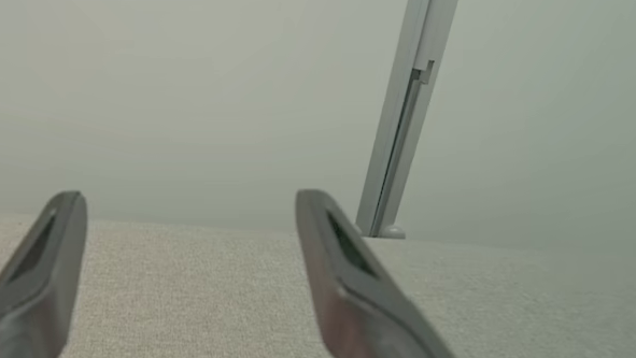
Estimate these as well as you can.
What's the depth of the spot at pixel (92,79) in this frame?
0.670m
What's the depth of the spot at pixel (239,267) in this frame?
0.434m
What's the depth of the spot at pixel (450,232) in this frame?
0.922m
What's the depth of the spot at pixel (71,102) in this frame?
0.675m
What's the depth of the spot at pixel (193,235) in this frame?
0.471m
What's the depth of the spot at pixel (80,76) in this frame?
0.665m
